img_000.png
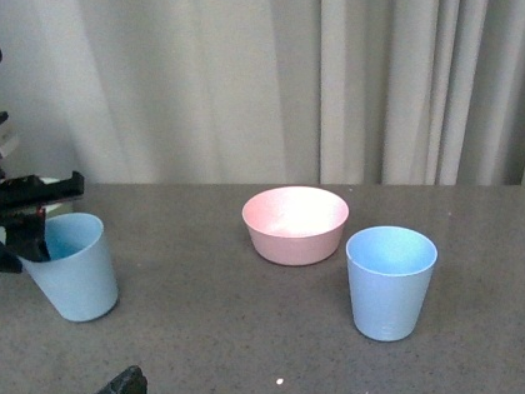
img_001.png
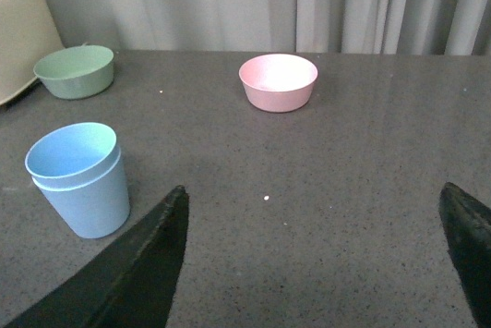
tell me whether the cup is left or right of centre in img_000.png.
Right.

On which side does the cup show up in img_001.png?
Left.

